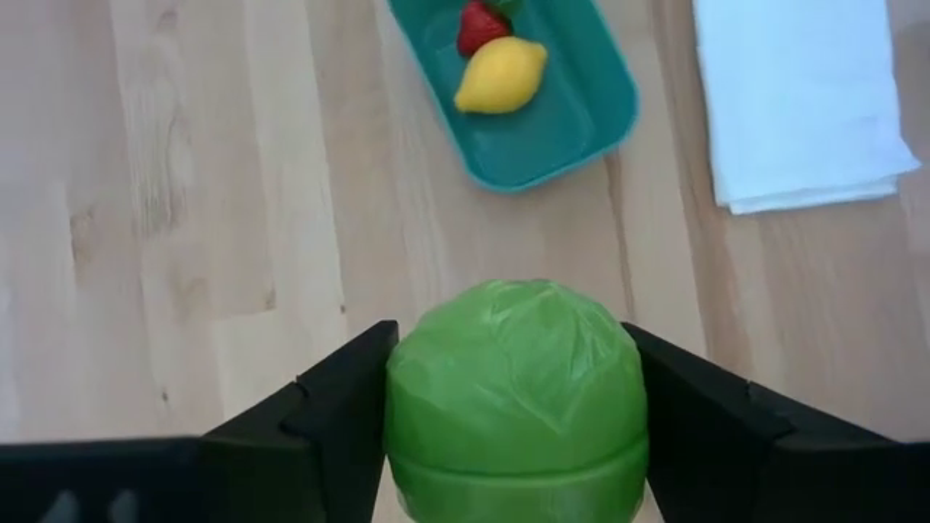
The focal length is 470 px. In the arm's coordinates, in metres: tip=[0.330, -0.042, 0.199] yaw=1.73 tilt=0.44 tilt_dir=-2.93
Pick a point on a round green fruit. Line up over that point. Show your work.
Round green fruit: pixel (518, 392)
Where the gripper would land: (512, 348)
Offset right in the picture: about -0.002 m
Offset up in the picture: about -0.004 m
Picture right, in the arm's axes = (cos(yaw), sin(yaw)) = (cos(1.73), sin(1.73)) = (-0.159, 0.987)
Picture up, in the arm's axes = (-sin(yaw), cos(yaw)) = (-0.987, -0.159)
Move = offset right * picture right + offset up * picture up = -0.002 * (-0.159, 0.987) + (-0.004) * (-0.987, -0.159) = (0.004, -0.001) m
Target = tip + move = (0.330, -0.042) + (0.004, -0.001) = (0.334, -0.043) m
Distance to move = sqrt(0.004^2 + (-0.001)^2) = 0.004 m
Lined up before the move (within 0.02 m)? 0.004 < 0.02, so yes
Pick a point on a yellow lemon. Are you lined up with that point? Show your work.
Yellow lemon: pixel (500, 77)
Where the gripper would land: (512, 348)
Offset right in the picture: about 0.005 m (as if seen from straight overhead; perspective puts the point's pixel left of the landing spot)
Offset up in the picture: about 0.145 m
Picture right, in the arm's axes = (cos(yaw), sin(yaw)) = (cos(1.73), sin(1.73)) = (-0.159, 0.987)
Picture up, in the arm's axes = (-sin(yaw), cos(yaw)) = (-0.987, -0.159)
Move = offset right * picture right + offset up * picture up = 0.005 * (-0.159, 0.987) + 0.145 * (-0.987, -0.159) = (-0.144, -0.018) m
Target = tip + move = (0.330, -0.042) + (-0.144, -0.018) = (0.186, -0.060) m
Distance to move = sqrt((-0.144)^2 + (-0.018)^2) = 0.145 m
Lined up (within 0.02 m)? 0.145 >= 0.02, so no
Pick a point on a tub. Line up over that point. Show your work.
Tub: pixel (583, 131)
Where the gripper would land: (512, 348)
Offset right in the picture: about 0.061 m
Offset up in the picture: about 0.125 m
Picture right, in the arm's axes = (cos(yaw), sin(yaw)) = (cos(1.73), sin(1.73)) = (-0.159, 0.987)
Picture up, in the arm's axes = (-sin(yaw), cos(yaw)) = (-0.987, -0.159)
Move = offset right * picture right + offset up * picture up = 0.061 * (-0.159, 0.987) + 0.125 * (-0.987, -0.159) = (-0.133, 0.040) m
Target = tip + move = (0.330, -0.042) + (-0.133, 0.040) = (0.197, -0.002) m
Distance to move = sqrt((-0.133)^2 + 0.040^2) = 0.139 m
Lined up before the move (within 0.02 m)? 0.139 >= 0.02, so no
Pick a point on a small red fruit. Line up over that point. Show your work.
Small red fruit: pixel (480, 26)
Where the gripper would land: (512, 348)
Offset right in the picture: about -0.007 m
Offset up in the picture: about 0.182 m
Picture right, in the arm's axes = (cos(yaw), sin(yaw)) = (cos(1.73), sin(1.73)) = (-0.159, 0.987)
Picture up, in the arm's axes = (-sin(yaw), cos(yaw)) = (-0.987, -0.159)
Move = offset right * picture right + offset up * picture up = -0.007 * (-0.159, 0.987) + 0.182 * (-0.987, -0.159) = (-0.179, -0.036) m
Target = tip + move = (0.330, -0.042) + (-0.179, -0.036) = (0.151, -0.078) m
Distance to move = sqrt((-0.179)^2 + (-0.036)^2) = 0.183 m
Lined up before the move (within 0.02 m)? 0.183 >= 0.02, so no
